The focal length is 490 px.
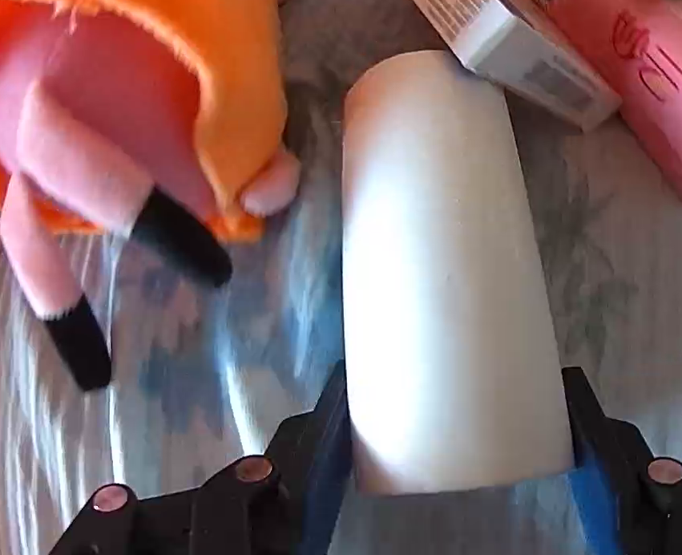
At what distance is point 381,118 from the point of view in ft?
0.40

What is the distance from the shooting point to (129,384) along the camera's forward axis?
0.542 ft

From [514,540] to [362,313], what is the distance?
8.3 cm

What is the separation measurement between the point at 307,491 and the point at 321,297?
84 millimetres

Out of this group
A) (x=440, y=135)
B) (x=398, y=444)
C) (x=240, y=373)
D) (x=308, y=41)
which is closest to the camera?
(x=398, y=444)

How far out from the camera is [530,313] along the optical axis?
0.320 ft

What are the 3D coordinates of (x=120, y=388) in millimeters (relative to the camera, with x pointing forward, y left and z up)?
(165, 82, -40)

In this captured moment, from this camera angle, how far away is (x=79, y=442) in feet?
0.53

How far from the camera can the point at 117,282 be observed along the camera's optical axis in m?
0.18

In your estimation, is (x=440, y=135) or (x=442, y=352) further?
(x=440, y=135)

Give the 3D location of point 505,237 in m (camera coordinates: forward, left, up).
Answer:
(0.103, -0.036, 0.009)

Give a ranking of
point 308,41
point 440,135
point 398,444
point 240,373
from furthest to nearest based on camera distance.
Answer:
point 308,41
point 240,373
point 440,135
point 398,444

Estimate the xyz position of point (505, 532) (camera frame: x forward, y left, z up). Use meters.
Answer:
(0.124, -0.044, -0.075)

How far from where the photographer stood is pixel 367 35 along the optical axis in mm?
200

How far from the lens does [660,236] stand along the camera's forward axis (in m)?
0.15

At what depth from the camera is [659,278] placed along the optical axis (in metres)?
0.14

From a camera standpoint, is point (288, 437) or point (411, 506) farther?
point (411, 506)

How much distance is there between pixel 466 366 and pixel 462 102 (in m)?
0.07

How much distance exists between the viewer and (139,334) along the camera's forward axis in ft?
0.56

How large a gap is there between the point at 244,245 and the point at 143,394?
6.5 cm

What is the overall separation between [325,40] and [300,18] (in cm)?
2.3

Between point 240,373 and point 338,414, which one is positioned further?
point 240,373

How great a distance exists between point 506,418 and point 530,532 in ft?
0.21
